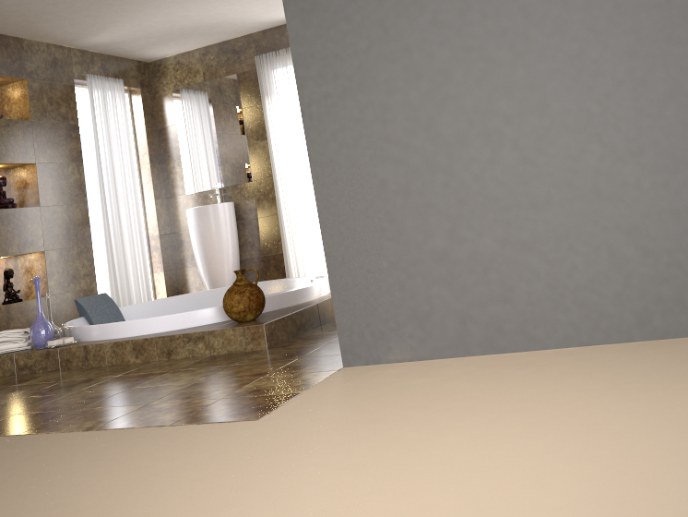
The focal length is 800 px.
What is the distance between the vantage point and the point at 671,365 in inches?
99.4

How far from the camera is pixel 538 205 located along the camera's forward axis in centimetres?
299

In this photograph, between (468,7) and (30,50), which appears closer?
(468,7)

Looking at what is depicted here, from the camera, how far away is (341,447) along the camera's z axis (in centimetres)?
223

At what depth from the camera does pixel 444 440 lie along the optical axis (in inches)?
84.3

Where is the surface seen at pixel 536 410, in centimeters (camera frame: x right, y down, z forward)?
(50, 38, 228)

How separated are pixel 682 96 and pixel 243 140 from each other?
542 centimetres

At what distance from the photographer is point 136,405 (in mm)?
3260

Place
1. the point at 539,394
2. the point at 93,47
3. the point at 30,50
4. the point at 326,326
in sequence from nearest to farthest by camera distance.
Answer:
the point at 539,394, the point at 326,326, the point at 30,50, the point at 93,47

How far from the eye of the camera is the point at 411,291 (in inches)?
126

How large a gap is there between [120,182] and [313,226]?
1.85 meters

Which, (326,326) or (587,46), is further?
(326,326)

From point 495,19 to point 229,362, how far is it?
205cm

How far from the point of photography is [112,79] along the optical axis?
740 cm

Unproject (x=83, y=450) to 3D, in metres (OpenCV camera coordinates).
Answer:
(-0.82, 0.59, 2.66)

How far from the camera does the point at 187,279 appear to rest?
319 inches

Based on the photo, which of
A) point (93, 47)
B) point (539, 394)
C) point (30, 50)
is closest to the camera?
point (539, 394)

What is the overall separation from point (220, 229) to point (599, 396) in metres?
5.52

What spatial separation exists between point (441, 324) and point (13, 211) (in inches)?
167

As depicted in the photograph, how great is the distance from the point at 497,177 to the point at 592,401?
101 cm

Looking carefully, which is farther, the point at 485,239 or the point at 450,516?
the point at 485,239

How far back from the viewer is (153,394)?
344 centimetres

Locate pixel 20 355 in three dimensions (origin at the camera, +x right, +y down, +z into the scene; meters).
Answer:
(-1.88, 0.56, 4.79)
